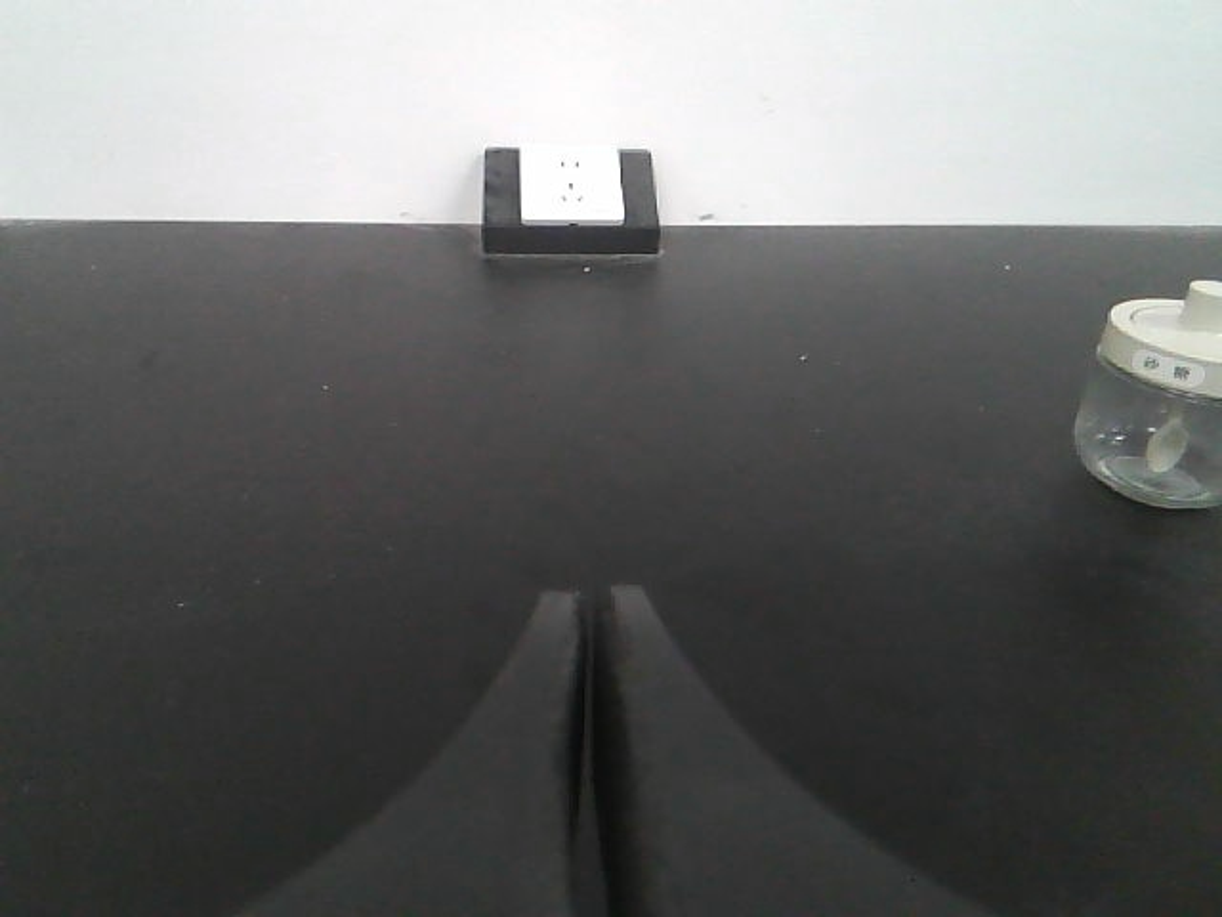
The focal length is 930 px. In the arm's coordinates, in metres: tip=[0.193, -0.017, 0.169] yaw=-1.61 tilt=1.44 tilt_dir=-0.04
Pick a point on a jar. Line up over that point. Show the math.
Jar: pixel (1148, 430)
Where the gripper would land: below the image
Error right in the image: about 0.256 m
Error up in the image: about 0.274 m
Image right, in the arm's axes = (cos(yaw), sin(yaw)) = (cos(-1.61), sin(-1.61)) = (-0.039, -0.999)
Image up, in the arm's axes = (-sin(yaw), cos(yaw)) = (0.999, -0.039)
Move = error right * image right + error up * image up = 0.256 * (-0.039, -0.999) + 0.274 * (0.999, -0.039) = (0.264, -0.266) m
New position = tip + move = (0.193, -0.017) + (0.264, -0.266) = (0.457, -0.283) m
Distance to move = sqrt(0.264^2 + (-0.266)^2) = 0.375 m
Lined up already (within 0.02 m)? 0.375 >= 0.02, so no
